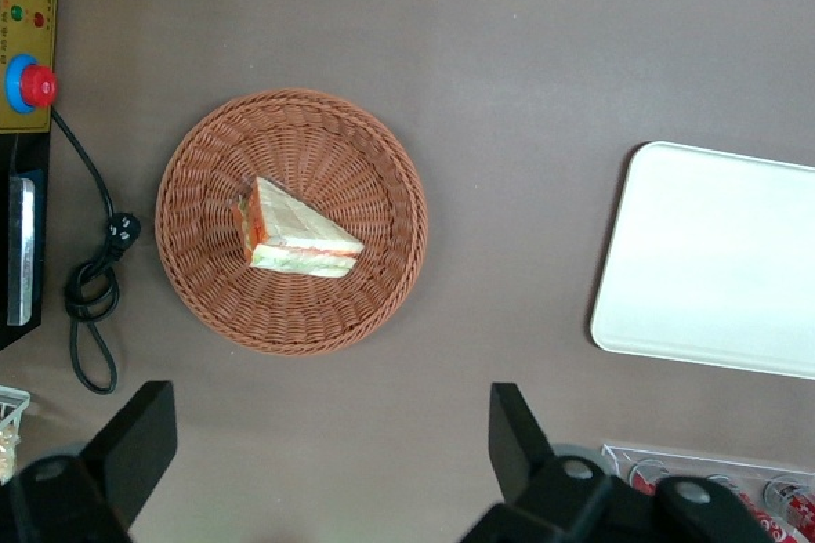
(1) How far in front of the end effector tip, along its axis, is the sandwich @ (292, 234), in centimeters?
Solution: 36.3
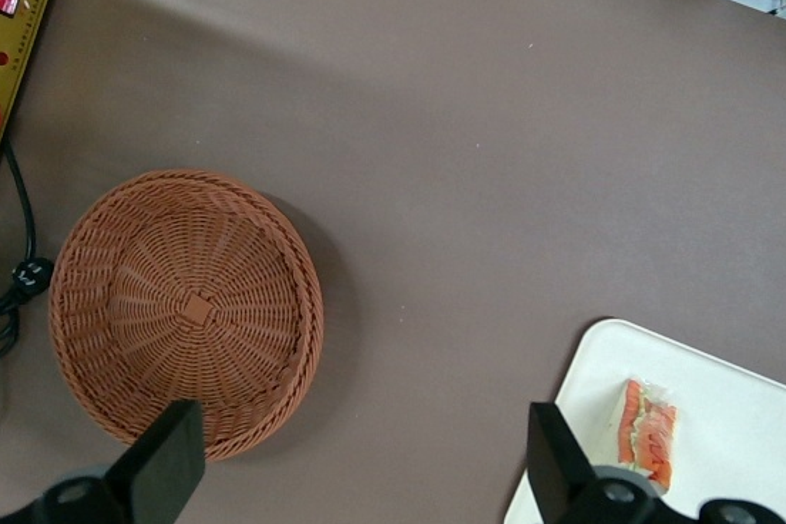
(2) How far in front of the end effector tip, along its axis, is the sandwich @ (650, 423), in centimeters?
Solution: 31.3
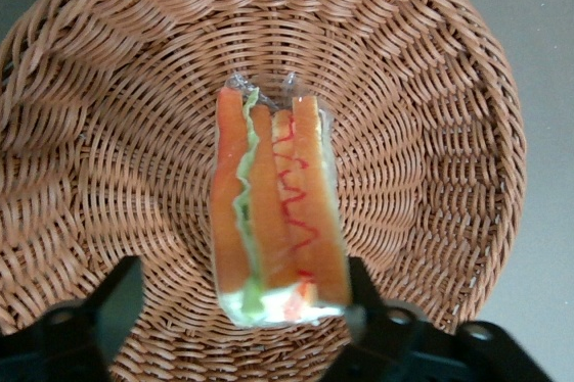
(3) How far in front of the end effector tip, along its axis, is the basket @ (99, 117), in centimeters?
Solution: 6.1
